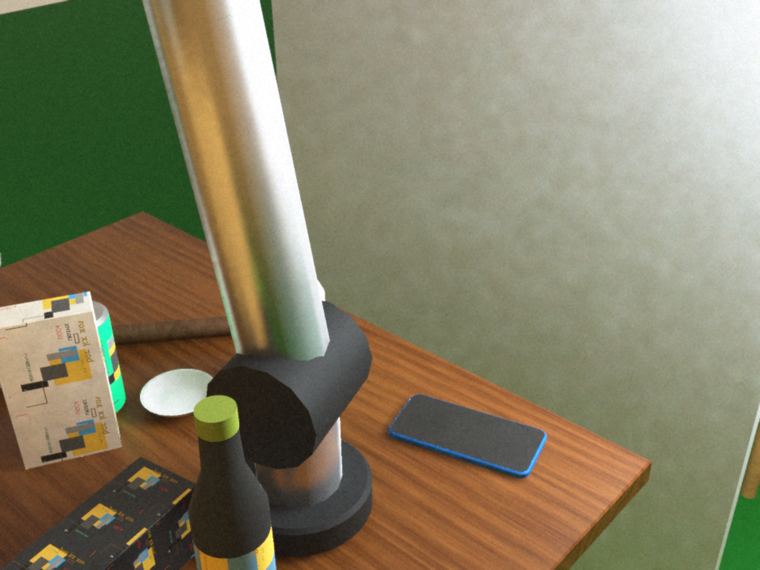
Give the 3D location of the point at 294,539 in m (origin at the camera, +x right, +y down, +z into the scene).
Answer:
(-0.076, 0.225, 0.775)

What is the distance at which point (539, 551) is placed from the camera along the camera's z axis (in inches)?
31.25

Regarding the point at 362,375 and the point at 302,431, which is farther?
the point at 362,375

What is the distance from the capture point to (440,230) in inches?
55.60

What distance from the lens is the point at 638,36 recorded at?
105.6 centimetres

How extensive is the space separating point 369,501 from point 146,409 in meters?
0.299

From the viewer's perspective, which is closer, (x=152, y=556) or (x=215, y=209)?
(x=215, y=209)

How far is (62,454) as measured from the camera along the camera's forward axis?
0.899 meters

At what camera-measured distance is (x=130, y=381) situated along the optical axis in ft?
3.341

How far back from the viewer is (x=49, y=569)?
69.0cm

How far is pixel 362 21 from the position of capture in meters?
1.349

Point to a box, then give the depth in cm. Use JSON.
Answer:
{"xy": [56, 380], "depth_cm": 85.4}

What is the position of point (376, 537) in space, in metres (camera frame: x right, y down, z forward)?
(-0.003, 0.234, 0.810)

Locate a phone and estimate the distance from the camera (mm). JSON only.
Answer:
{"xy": [469, 435], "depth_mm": 917}

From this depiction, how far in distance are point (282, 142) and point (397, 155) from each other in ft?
2.518

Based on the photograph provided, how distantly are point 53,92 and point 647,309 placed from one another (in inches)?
130.28

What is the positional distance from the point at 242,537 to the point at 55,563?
17.3cm

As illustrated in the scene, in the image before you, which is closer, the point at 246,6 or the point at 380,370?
the point at 246,6

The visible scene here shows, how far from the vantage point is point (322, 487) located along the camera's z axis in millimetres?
793
